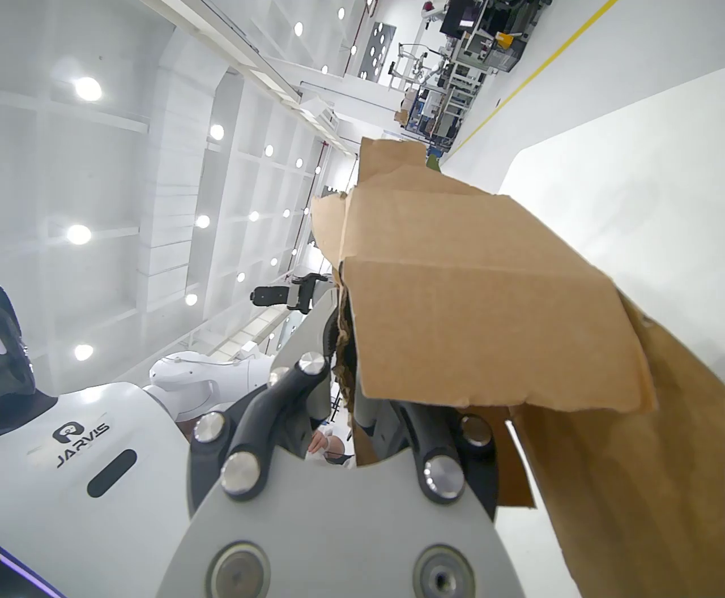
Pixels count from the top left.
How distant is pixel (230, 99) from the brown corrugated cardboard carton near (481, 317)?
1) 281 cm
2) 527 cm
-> 2
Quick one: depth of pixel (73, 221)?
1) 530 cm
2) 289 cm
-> 2
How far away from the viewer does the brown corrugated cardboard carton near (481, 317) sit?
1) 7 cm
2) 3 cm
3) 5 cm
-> 1
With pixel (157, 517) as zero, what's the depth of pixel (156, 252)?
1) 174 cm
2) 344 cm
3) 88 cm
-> 2
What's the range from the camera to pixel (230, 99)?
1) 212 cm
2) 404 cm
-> 2
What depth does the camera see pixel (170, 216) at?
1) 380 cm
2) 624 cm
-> 1
